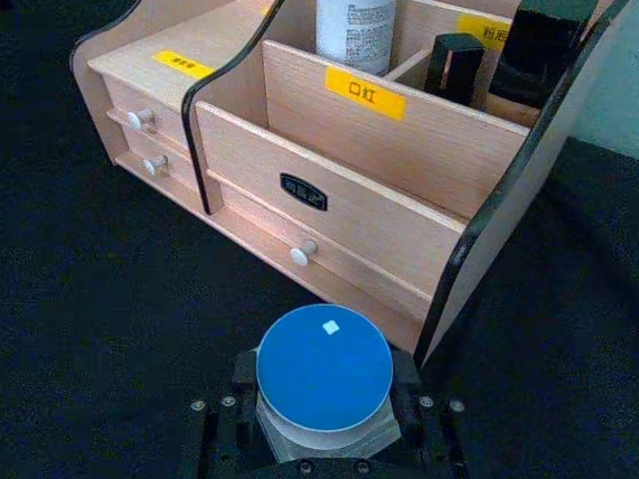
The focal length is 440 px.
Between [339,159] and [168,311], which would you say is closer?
[168,311]

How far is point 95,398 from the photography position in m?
0.22

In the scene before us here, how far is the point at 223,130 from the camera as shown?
23.6 cm

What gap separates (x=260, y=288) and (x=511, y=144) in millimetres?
157

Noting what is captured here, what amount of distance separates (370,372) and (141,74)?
23.6 centimetres

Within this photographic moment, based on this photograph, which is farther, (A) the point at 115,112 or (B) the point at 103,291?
(A) the point at 115,112

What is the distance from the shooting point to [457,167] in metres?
0.23

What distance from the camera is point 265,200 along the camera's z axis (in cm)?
25.1

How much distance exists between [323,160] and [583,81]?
0.13 meters

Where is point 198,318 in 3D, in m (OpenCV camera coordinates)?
(-0.069, 0.045, 0.251)

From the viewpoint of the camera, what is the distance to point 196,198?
308 millimetres

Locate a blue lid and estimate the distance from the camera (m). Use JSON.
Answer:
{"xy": [326, 366], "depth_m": 0.151}

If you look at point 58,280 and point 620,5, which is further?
point 58,280

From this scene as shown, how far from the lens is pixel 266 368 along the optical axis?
14.9 cm

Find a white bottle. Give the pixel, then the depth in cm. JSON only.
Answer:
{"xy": [359, 7], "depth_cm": 22.4}

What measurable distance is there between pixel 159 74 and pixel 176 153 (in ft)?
0.17

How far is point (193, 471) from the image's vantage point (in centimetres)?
11.2

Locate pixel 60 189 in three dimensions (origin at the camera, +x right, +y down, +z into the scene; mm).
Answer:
(-197, -38, 326)

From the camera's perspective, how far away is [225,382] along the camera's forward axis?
8.88 inches
